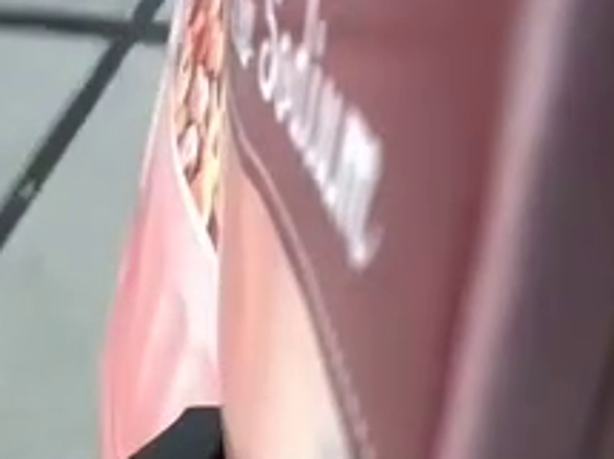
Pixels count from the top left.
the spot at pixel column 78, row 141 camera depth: 209.0 cm
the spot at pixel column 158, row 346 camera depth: 14.5 cm
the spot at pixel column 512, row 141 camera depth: 5.3 cm
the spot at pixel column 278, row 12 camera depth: 10.5 cm
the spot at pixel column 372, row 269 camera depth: 6.9 cm
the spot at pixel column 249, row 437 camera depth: 8.7 cm
